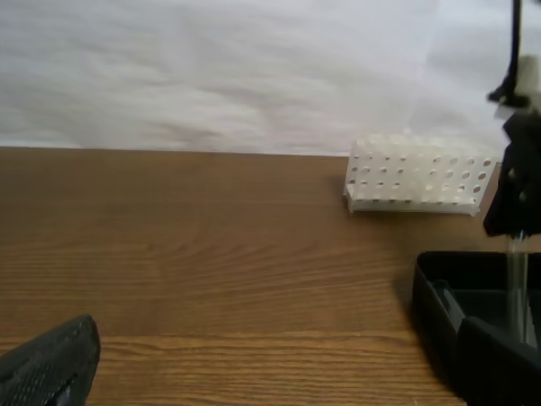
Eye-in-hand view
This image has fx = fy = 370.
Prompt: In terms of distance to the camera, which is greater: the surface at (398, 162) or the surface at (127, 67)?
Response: surface at (127, 67)

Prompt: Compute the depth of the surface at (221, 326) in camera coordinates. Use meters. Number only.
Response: 0.311

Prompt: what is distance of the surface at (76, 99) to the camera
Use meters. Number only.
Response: 0.581

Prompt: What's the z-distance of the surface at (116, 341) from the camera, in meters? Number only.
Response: 0.293

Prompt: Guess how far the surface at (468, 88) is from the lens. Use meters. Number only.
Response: 0.596

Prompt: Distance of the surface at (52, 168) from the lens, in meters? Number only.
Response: 0.549

